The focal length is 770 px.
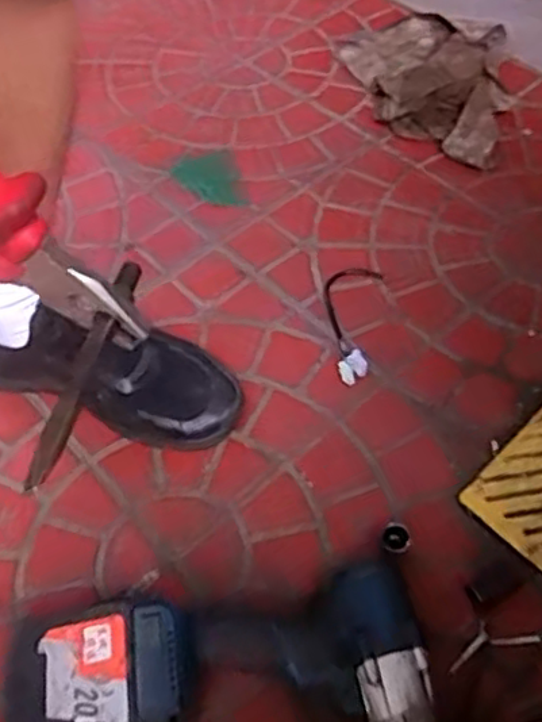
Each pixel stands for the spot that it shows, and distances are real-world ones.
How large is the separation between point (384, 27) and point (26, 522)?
804mm

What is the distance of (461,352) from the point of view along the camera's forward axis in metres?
0.739

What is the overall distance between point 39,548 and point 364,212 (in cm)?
48.5

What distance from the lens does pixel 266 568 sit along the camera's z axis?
649 millimetres

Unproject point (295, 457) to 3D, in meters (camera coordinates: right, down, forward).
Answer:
(0.022, 0.085, 0.689)

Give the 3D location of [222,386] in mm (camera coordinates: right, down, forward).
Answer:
(-43, 22, 696)

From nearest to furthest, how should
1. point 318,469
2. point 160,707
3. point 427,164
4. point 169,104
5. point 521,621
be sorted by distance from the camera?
point 160,707 < point 521,621 < point 318,469 < point 427,164 < point 169,104

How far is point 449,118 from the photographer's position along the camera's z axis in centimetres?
91.5

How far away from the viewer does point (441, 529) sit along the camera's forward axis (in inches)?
24.93

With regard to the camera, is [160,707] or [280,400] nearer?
[160,707]

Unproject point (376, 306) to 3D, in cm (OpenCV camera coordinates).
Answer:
(10.7, -5.6, 77.6)

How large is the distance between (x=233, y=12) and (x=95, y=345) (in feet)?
2.982

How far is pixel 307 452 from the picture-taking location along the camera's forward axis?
690 millimetres

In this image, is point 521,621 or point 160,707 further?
point 521,621

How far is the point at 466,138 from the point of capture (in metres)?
0.892

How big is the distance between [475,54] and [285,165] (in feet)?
0.989

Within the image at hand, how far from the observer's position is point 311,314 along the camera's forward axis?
2.530 feet

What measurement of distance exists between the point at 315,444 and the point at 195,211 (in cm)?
32.5

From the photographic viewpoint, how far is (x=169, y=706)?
0.506m

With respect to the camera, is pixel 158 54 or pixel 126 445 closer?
pixel 126 445

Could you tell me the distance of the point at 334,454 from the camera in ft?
2.248

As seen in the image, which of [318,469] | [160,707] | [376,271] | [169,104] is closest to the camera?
[160,707]

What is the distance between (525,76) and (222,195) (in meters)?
0.422
